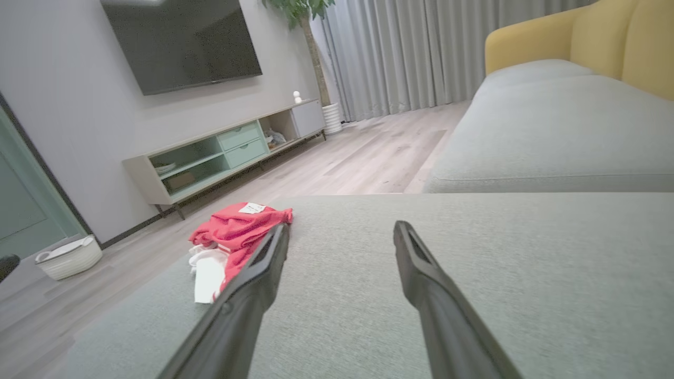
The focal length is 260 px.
Input: When you look at this picture and think about how far things are from the camera, which would you say is nearer, pixel (450, 184) or pixel (358, 176)?
Output: That would be pixel (450, 184).
Input: Please estimate how far pixel (450, 184) lies from pixel (410, 56).
Output: Roughly 3.32 m in a straight line.
Input: How far off is pixel (596, 22) from pixel (430, 217)?
Output: I'd say 1.82 m.
Input: Find the distance between pixel (286, 121) and the camera.
Output: The camera is 2.74 m from pixel (286, 121).
Input: Depth reading at pixel (410, 56)?
Output: 3.22 m from the camera.
